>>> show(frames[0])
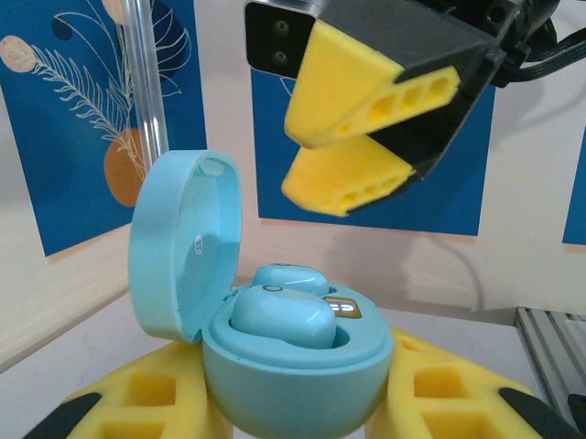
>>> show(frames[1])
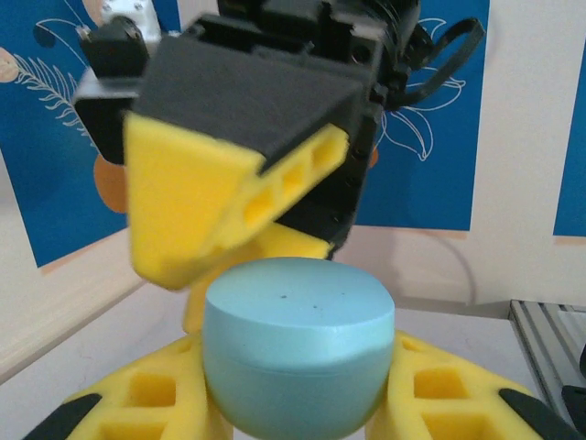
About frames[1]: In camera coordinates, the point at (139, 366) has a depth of 6.9 cm.
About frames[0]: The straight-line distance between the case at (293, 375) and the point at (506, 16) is 14.7 cm.
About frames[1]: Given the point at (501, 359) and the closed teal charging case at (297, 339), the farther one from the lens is the point at (501, 359).
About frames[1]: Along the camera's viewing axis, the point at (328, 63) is 10.0 cm out.
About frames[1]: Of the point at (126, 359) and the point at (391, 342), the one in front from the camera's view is the point at (391, 342).
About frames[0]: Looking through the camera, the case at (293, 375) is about 5.7 cm away.
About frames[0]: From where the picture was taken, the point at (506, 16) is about 13.2 cm away.
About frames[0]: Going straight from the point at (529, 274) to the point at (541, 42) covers 50.8 cm.
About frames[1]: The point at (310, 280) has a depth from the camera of 7.9 cm.
